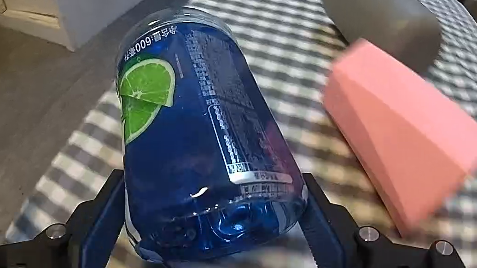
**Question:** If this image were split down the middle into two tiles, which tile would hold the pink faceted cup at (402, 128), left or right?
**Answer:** right

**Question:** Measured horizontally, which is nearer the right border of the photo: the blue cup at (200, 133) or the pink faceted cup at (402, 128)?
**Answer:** the pink faceted cup

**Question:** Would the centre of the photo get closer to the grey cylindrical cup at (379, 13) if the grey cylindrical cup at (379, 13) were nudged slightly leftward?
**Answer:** yes

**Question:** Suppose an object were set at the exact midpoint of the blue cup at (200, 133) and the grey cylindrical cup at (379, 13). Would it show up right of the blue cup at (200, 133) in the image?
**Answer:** yes

